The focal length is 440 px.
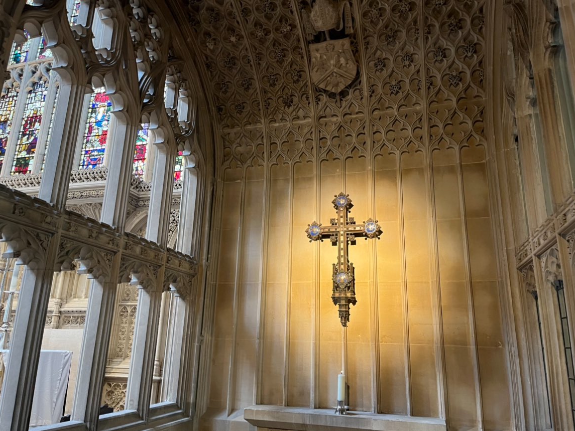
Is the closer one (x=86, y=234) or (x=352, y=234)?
(x=86, y=234)

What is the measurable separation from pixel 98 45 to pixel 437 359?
7161 millimetres

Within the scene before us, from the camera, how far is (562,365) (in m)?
4.08

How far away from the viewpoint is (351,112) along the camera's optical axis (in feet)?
23.1

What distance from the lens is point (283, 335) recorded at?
6.44 metres

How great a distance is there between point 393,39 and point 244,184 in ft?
10.4

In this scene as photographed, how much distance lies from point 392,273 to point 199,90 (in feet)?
13.7

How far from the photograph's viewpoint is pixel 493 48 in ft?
19.3

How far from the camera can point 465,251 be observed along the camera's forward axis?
6044 mm

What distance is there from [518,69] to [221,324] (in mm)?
5208

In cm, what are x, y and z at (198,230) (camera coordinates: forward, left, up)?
(693, 139, -23)

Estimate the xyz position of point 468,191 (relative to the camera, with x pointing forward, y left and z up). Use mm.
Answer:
(6286, -2567, 343)

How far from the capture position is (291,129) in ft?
23.9

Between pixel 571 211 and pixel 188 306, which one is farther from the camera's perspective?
pixel 188 306

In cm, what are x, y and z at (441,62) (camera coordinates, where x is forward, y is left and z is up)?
(648, -225, 223)

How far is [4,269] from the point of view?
10292mm

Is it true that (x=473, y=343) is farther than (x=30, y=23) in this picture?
Yes

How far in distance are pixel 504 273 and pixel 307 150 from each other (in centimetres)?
340

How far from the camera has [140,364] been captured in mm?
5435

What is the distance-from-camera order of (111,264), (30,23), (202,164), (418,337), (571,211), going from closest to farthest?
(571,211), (30,23), (111,264), (418,337), (202,164)

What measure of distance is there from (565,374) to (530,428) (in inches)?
57.1

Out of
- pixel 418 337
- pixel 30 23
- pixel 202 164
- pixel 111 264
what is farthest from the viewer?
pixel 202 164

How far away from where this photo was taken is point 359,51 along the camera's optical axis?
261 inches
